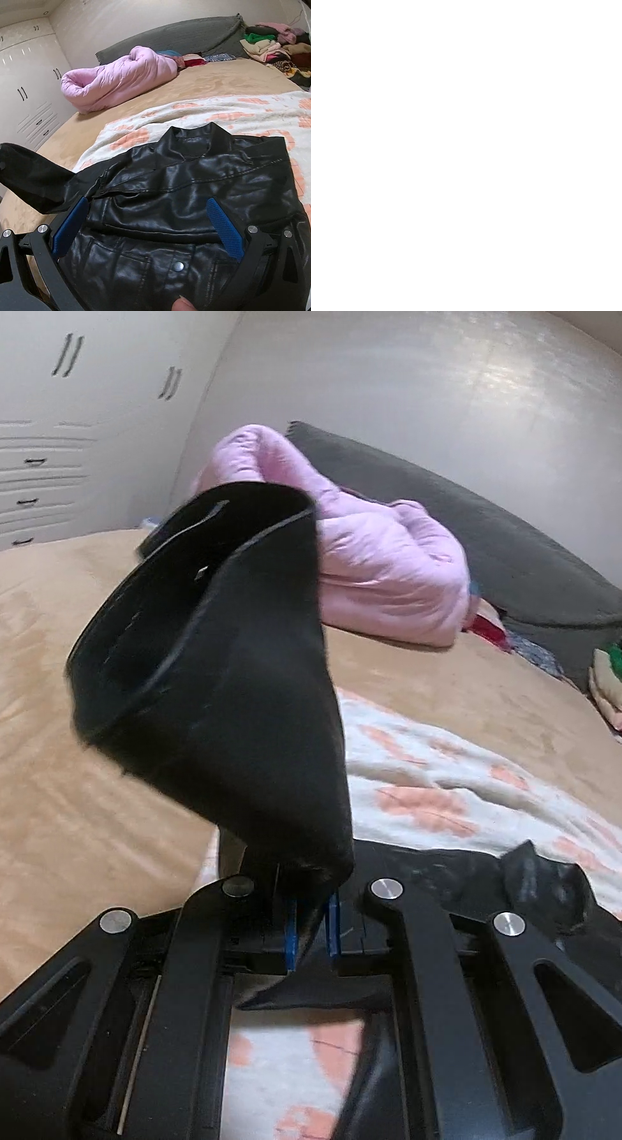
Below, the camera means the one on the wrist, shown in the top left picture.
* **the spot at pixel 214,139 or the tan bed seen at 221,79 farther away:** the tan bed seen at 221,79
* **less depth (the spot at pixel 74,225 vs the spot at pixel 177,65):** the spot at pixel 74,225
* **camera-to-spot at pixel 233,132 distance:** 366 mm
* **the spot at pixel 226,163 depth estimate:** 260 mm
* **the spot at pixel 214,58 depth value:** 1332 mm
* **the spot at pixel 139,256 camera distance:** 192 mm
* **the spot at pixel 139,256 to the tan bed seen at 221,79 straight line:** 962 mm
* **3D distance between the spot at pixel 177,65 and the spot at pixel 74,225:** 1433 mm
